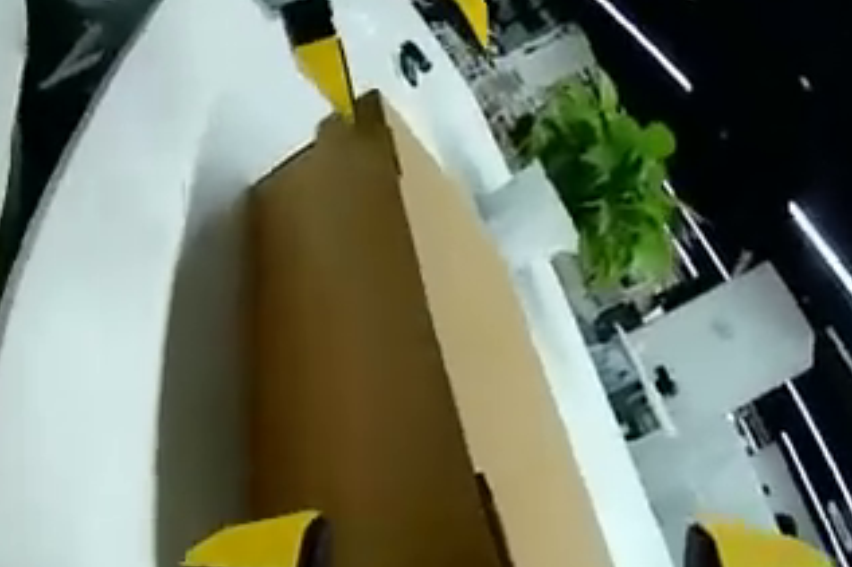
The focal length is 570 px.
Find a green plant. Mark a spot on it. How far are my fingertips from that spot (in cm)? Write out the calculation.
Where the fingertips would meet: pixel (533, 503), depth ≈ 12.8 cm
Green plant: pixel (600, 154), depth ≈ 82.6 cm
Forward = object depth − fingertip depth = 82.6 − 12.8 = 69.8 cm
Right of the fingertips ≈ 16.0 cm
Down from the fingertips ≈ -23.2 cm
Distance = √(forward² + right² + down²) = √(69.8² + 16.0² + (-23.2)²) = 75.3 cm
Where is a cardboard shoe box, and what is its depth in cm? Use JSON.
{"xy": [404, 415], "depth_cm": 18.0}
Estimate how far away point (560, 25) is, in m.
5.083
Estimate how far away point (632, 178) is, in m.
0.843
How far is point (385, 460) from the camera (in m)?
0.175
